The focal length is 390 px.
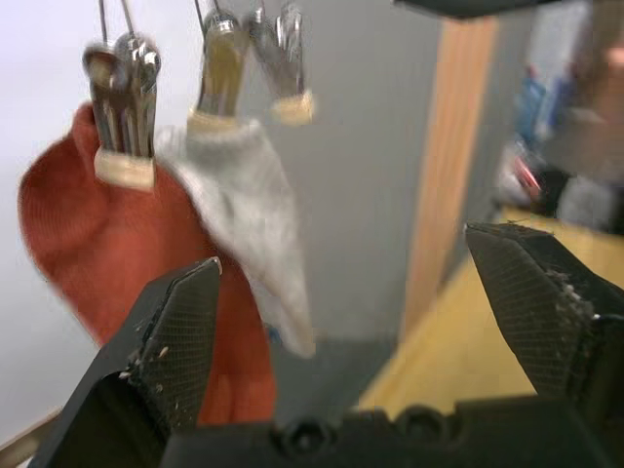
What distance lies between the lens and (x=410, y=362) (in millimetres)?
321

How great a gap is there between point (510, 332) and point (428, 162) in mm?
358

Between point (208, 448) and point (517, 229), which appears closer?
point (208, 448)

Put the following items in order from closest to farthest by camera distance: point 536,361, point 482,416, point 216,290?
point 482,416 < point 536,361 < point 216,290

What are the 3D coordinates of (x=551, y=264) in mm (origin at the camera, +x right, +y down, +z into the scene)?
(46, 5, 73)

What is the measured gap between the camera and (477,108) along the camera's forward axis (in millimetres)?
367

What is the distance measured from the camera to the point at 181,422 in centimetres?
7.4

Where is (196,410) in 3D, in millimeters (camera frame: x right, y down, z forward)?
(-25, 37, 82)

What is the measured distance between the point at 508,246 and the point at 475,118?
0.33 m

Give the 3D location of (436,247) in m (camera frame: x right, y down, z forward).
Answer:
(0.149, 0.011, 0.460)

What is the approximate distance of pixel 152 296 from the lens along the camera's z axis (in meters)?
0.08

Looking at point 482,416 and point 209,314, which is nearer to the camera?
point 482,416

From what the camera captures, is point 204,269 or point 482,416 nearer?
point 482,416

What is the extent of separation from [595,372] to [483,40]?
34.7 centimetres

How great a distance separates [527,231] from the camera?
8.8 centimetres

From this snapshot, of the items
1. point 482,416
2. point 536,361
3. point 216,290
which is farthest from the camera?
point 216,290

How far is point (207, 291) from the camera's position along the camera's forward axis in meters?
0.10

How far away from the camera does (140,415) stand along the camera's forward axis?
6.5cm

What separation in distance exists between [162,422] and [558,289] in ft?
0.25

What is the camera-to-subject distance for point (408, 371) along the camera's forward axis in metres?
0.31

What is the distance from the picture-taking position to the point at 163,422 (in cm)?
6.8

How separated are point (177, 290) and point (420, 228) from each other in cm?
40.9

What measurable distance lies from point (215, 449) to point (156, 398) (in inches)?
0.70
